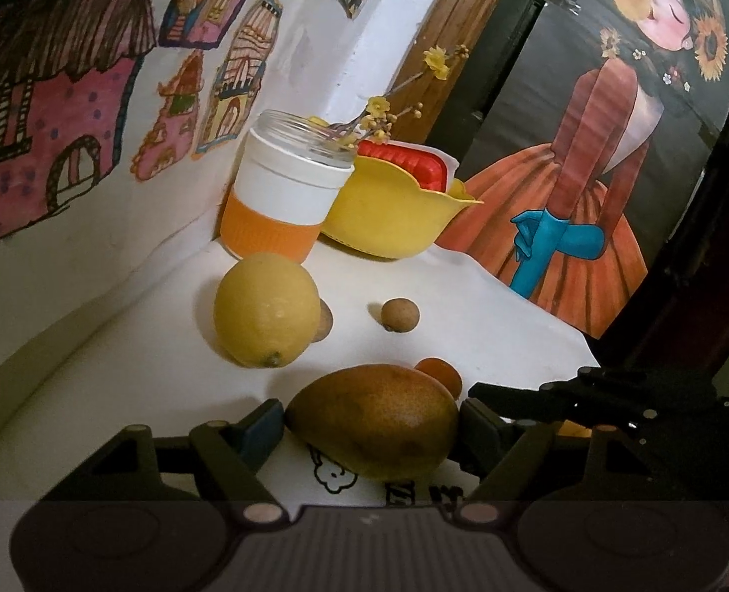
pixel (358, 75) further than 0.3m from cam Answer: Yep.
What's the as-the-crow-flies distance from the lemon at (267, 310) to the white tabletop at (493, 320)? (Unit: metres) Round it. Answer: 0.30
Do you think the lemon at (267, 310) or the white tabletop at (493, 320) is closer to the camera? Answer: lemon
Please determine how far apart pixel (97, 270) and pixel (226, 371) are. (Unit: metres) Round it. Answer: 0.08
Distance, pixel (112, 105) to pixel (358, 75)? (Unit: metres) Round it. Answer: 0.44
Check the photo: how much farther is pixel (627, 216) than pixel (97, 270)? (Unit: metres) Round it. Answer: 0.60
Find the real distance, not the image one, between pixel (242, 192) and pixel (666, 310). (Unit: metres) Round it. Answer: 1.09
